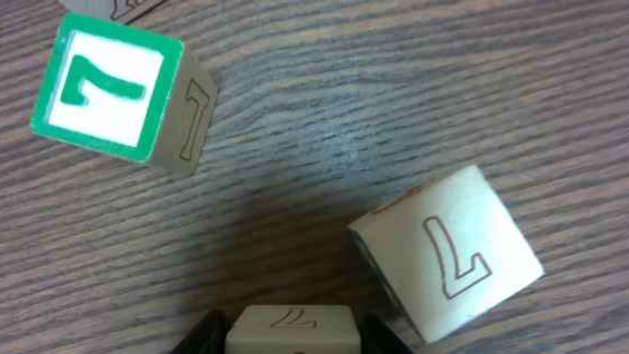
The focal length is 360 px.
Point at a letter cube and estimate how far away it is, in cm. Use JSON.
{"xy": [447, 251], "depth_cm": 7.6}
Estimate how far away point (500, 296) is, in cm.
7.5
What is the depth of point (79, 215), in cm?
11.0
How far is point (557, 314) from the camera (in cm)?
10.5
